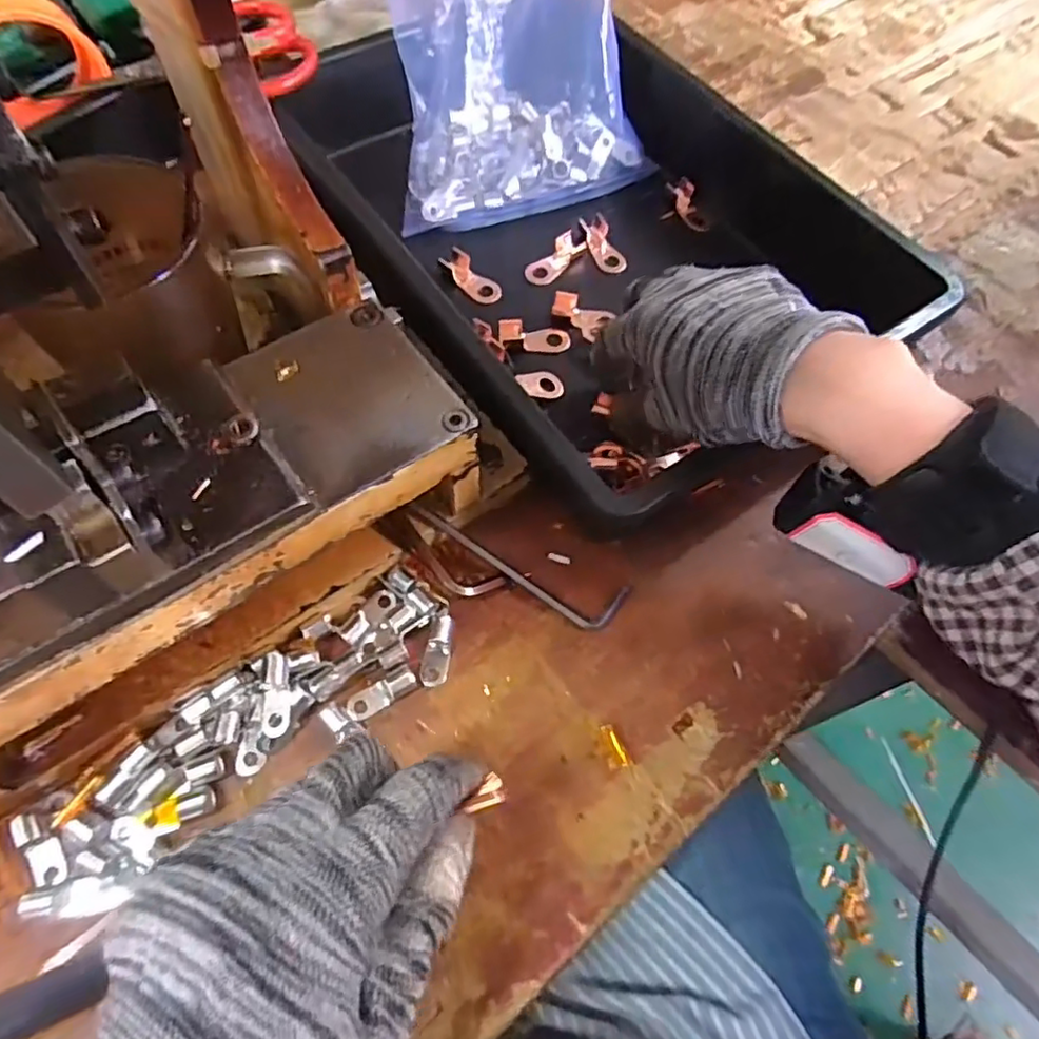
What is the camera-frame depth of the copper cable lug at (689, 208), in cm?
45.5
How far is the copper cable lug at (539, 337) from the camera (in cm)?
39.1
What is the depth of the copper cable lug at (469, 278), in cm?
41.3
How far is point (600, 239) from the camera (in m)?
0.429
